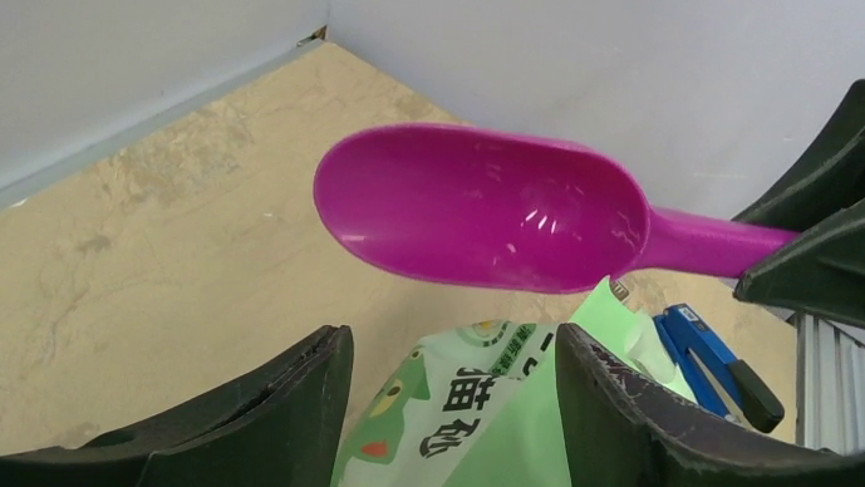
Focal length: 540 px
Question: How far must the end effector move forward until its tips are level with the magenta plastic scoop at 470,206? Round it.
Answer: I'd say 0.06 m.

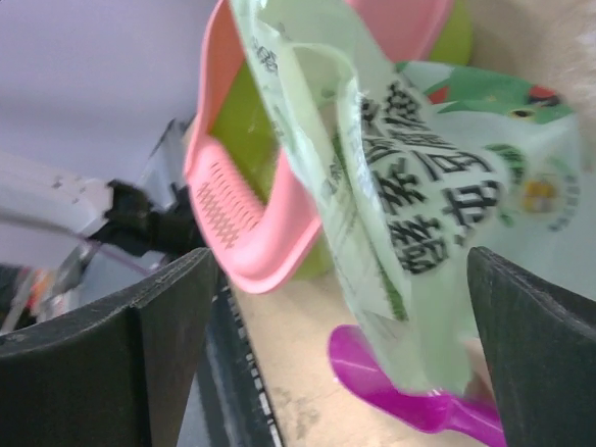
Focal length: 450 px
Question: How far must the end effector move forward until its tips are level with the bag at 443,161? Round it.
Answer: I'd say 0.05 m.

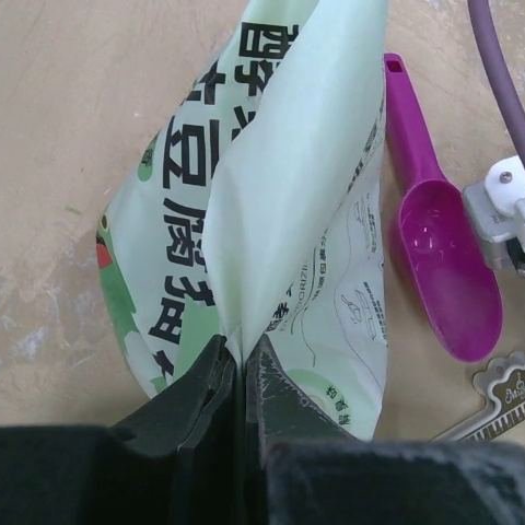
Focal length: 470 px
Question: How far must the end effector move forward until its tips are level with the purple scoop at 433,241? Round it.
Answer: I'd say 0.16 m.

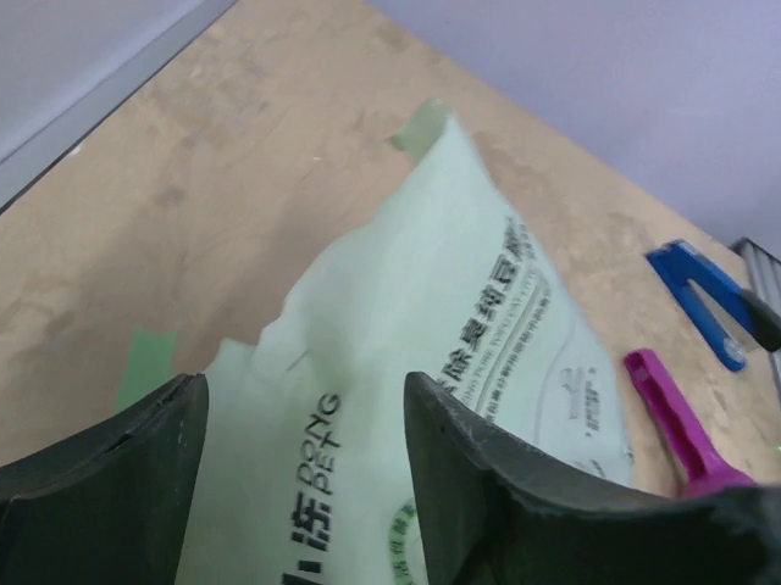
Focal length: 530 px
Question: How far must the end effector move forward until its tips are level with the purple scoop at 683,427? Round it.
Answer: I'd say 0.13 m.

